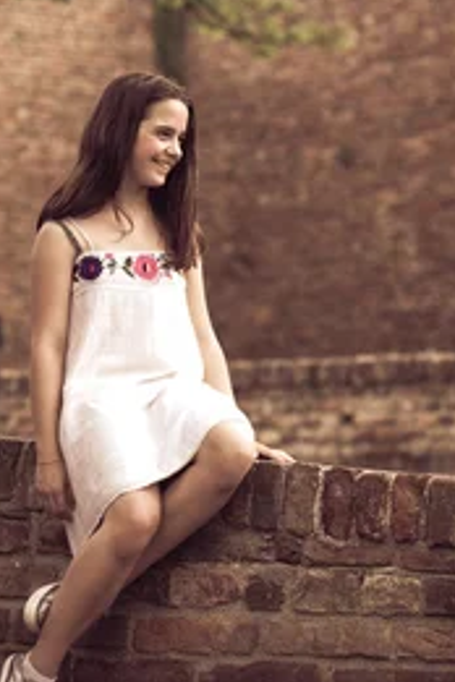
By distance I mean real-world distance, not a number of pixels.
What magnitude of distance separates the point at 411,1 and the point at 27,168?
489 centimetres

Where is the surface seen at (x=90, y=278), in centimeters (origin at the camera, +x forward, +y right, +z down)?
(647, -32, -15)

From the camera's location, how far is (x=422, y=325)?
28.2 metres

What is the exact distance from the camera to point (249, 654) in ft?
20.8

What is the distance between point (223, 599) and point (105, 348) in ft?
2.10

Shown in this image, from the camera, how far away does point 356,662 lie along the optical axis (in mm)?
6256

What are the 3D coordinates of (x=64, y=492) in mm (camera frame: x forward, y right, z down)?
(6340, -376, 348)

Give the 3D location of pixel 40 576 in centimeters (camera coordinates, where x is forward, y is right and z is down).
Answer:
(654, -44, 56)

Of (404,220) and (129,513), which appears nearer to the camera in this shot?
(129,513)

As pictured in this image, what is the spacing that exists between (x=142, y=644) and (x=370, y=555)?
23.2 inches

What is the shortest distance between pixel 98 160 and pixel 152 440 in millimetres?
724

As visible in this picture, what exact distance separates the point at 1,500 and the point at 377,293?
22074 mm

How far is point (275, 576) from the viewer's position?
632 centimetres

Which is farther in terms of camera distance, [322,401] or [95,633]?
[322,401]

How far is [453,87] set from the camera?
27.8 meters

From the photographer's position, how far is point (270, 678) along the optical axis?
20.7ft

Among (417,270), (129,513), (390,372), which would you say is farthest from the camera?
(417,270)

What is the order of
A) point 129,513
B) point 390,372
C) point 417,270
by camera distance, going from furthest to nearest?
point 417,270, point 390,372, point 129,513

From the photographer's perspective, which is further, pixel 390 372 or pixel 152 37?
pixel 152 37

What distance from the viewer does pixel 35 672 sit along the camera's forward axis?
6.31 meters

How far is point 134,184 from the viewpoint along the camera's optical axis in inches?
260

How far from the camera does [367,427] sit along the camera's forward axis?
18.8 m

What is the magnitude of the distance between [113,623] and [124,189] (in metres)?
1.03
